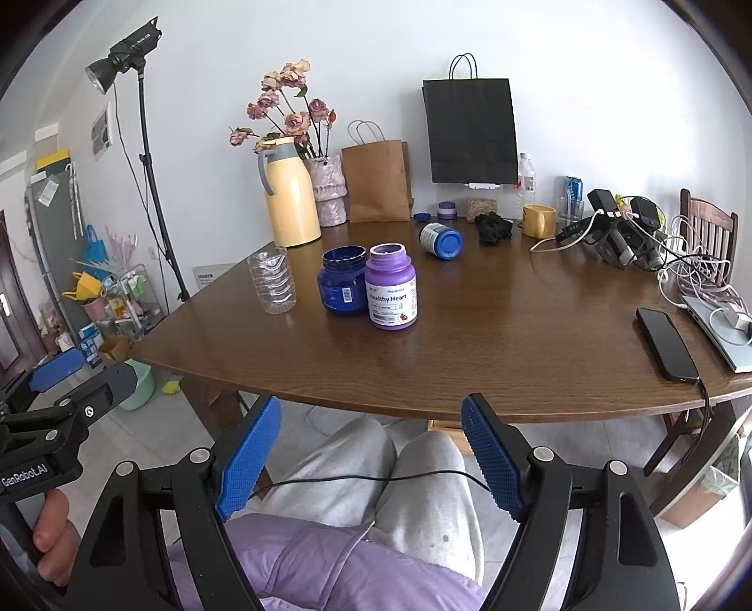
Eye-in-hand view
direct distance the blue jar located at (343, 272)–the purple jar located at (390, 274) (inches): 3
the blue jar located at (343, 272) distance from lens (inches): 15
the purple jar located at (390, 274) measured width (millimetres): 60
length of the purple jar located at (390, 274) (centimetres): 11
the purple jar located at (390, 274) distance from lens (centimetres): 33
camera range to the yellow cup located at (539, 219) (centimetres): 59
